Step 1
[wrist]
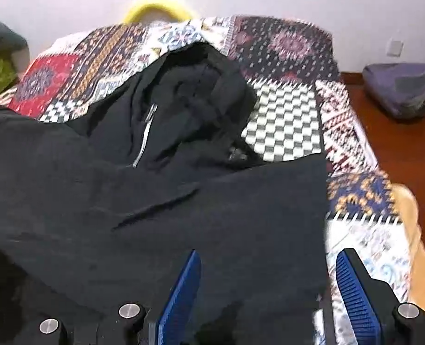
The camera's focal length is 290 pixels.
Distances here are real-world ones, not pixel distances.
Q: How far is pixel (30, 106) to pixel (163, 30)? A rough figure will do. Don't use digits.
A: Thirty-five centimetres
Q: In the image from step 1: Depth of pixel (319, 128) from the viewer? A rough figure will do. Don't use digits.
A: Forty-five centimetres
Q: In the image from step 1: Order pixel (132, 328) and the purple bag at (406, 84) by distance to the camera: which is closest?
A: Pixel (132, 328)
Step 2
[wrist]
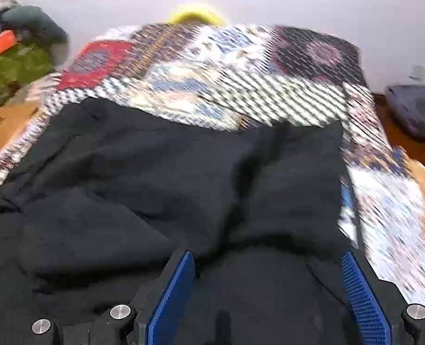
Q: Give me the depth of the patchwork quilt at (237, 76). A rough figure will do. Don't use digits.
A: Sixty centimetres
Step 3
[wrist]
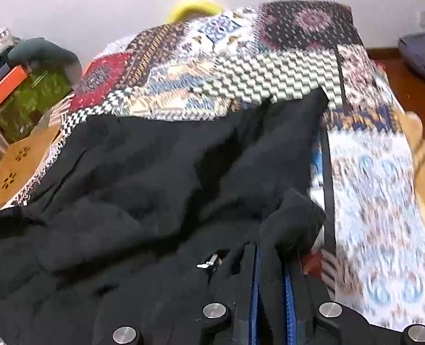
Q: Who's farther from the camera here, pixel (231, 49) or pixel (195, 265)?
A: Pixel (231, 49)
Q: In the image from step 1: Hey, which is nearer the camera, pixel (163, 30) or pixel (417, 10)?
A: Pixel (163, 30)
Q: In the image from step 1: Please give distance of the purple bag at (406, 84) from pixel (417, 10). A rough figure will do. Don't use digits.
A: Forty-five centimetres
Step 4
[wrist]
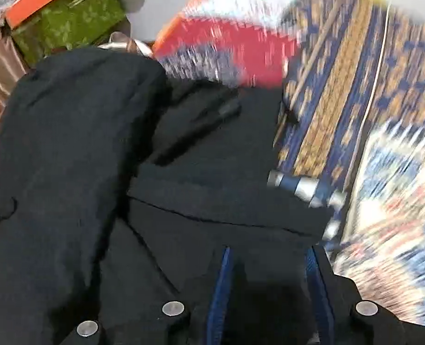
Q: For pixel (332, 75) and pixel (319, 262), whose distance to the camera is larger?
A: Pixel (332, 75)
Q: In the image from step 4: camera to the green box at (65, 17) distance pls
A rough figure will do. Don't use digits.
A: Ninety-six centimetres
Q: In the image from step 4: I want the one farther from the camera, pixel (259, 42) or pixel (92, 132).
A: Pixel (259, 42)
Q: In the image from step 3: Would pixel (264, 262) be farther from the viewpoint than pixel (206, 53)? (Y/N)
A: N
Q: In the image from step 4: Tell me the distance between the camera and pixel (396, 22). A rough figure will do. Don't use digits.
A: Twenty-six centimetres
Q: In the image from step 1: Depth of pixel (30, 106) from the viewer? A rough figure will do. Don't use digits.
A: Fifty-three centimetres
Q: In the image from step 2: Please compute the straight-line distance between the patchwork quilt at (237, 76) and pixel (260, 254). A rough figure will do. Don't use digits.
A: Forty-seven centimetres
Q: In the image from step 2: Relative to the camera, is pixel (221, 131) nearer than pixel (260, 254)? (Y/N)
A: N
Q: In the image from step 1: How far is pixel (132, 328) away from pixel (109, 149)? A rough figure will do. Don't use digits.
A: Thirty-three centimetres
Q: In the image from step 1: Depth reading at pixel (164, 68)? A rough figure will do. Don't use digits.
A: Forty-seven centimetres
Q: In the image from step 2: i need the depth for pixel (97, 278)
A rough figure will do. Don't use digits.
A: Nineteen centimetres
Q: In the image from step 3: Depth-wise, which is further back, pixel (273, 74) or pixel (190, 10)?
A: Pixel (190, 10)
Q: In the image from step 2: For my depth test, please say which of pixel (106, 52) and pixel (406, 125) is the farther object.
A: Pixel (406, 125)
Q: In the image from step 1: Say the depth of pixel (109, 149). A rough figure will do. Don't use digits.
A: Thirty-seven centimetres
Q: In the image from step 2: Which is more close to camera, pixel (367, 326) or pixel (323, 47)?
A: Pixel (367, 326)
